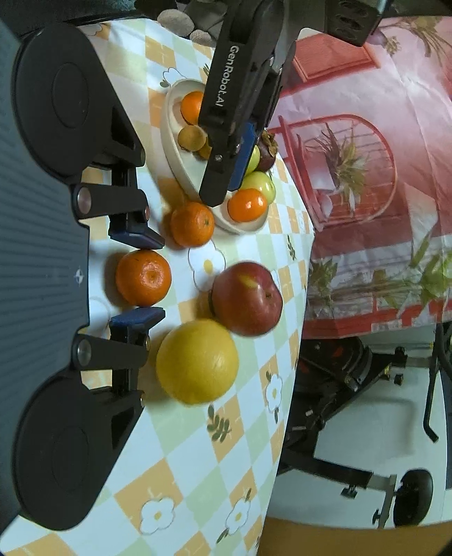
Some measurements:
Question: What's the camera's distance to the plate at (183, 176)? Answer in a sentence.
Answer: From the lens, the plate at (183, 176) is about 21.1 cm away.

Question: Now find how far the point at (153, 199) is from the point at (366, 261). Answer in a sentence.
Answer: The distance from the point at (366, 261) to the point at (153, 199) is 94.4 cm.

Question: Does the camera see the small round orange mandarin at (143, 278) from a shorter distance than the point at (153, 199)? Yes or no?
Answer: yes

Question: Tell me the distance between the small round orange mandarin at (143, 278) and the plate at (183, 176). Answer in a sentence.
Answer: Going straight from the small round orange mandarin at (143, 278) to the plate at (183, 176) covers 11.8 cm.

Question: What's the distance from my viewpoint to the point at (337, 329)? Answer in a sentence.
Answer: From the viewpoint of this photo, the point at (337, 329) is 108.0 cm away.

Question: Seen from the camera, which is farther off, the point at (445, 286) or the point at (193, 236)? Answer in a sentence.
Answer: Comparing the point at (193, 236) and the point at (445, 286), the more distant object is the point at (445, 286).

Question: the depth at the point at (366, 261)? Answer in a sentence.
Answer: The distance from the camera to the point at (366, 261) is 91.3 cm.

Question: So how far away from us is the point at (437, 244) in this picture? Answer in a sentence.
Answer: Relative to the camera, the point at (437, 244) sits at a depth of 73.1 cm.

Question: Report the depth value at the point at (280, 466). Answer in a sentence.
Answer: In this image, the depth of the point at (280, 466) is roughly 74.6 cm.

